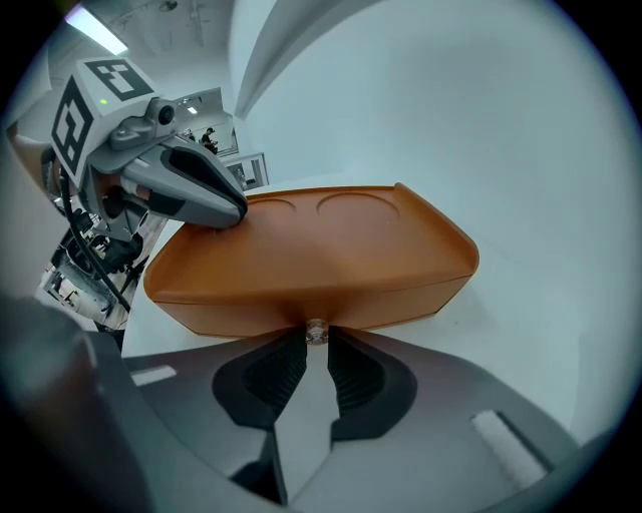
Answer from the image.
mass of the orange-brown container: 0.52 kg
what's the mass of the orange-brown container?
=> 0.52 kg
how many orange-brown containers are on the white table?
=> just one
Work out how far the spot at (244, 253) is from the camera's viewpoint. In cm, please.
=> Roughly 10.9 centimetres.
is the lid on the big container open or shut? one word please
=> shut
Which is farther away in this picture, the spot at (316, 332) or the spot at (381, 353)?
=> The spot at (316, 332).
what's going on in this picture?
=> two robot grippers are at an orange-brown container on a white surface, one at its front and the other reaching in from the left.
